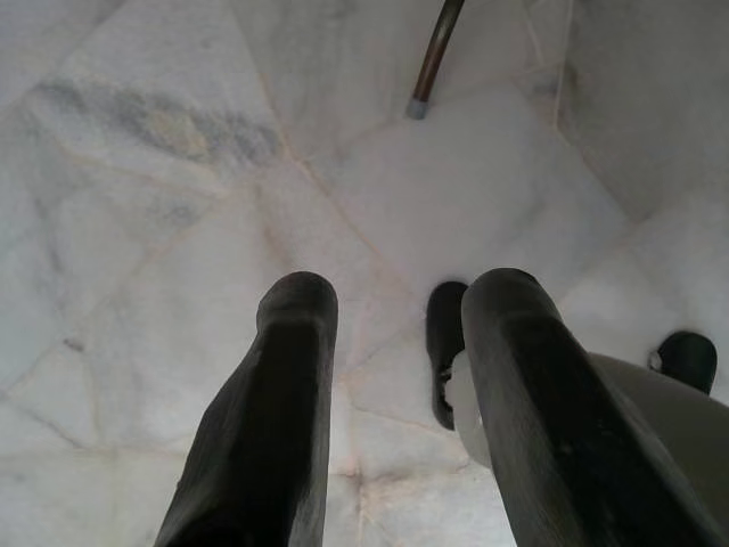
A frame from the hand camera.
### Depth to the spot at pixel (353, 218), please. Report lengths in cm. Round it. Answer in JSON.
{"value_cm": 63}

### How far off is the spot at pixel (595, 178) from whoever took this picture in cm? Round it. Answer in JSON.
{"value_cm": 61}

### Let me know the depth of the spot at pixel (46, 37). Report lengths in cm. Round it. Answer in JSON.
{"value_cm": 66}

